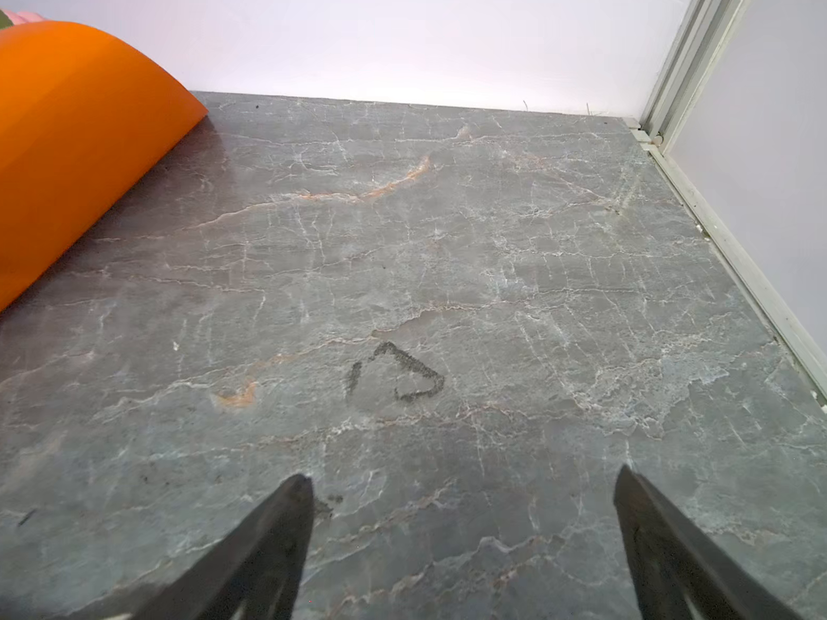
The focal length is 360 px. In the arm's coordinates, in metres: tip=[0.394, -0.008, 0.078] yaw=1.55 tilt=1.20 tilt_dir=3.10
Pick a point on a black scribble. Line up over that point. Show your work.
Black scribble: pixel (396, 373)
Where the gripper would land: (451, 540)
Gap right in the image ≈ -0.029 m
Gap up in the image ≈ 0.069 m
Image right, in the arm's axes = (cos(yaw), sin(yaw)) = (cos(1.55), sin(1.55)) = (0.021, 1.000)
Image up, in the arm's axes = (-sin(yaw), cos(yaw)) = (-1.000, 0.021)
Move = gap right × image right + gap up × image up = -0.029 × (0.021, 1.000) + 0.069 × (-1.000, 0.021) = (-0.070, -0.028) m
New position = tip + move = (0.394, -0.008) + (-0.070, -0.028) = (0.324, -0.036) m
Distance to move = √((-0.070)² + (-0.028)²) = 0.075 m
Lined up before moving (within 0.02 m)? 0.075 ≥ 0.02, so no
